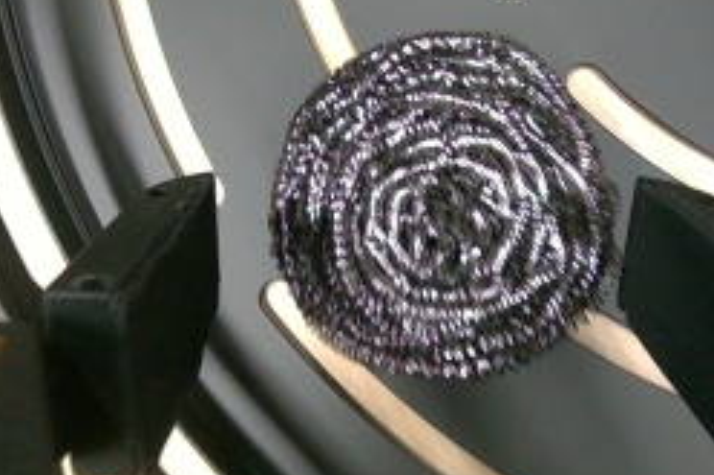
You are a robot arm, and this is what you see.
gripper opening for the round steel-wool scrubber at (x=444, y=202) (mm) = 54
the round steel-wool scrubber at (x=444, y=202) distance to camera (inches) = 3.8
